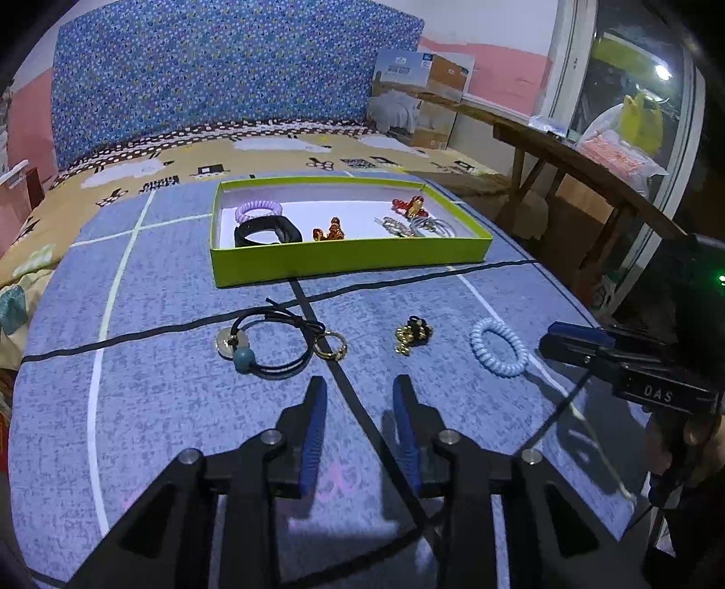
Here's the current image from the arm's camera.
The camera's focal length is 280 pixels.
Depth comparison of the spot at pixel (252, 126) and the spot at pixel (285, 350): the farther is the spot at pixel (252, 126).
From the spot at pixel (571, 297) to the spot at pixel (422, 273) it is 0.230 m.
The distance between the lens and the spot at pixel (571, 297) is 0.293 m.
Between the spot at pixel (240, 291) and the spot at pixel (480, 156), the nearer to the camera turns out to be the spot at pixel (240, 291).
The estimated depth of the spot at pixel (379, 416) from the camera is 0.144 m.
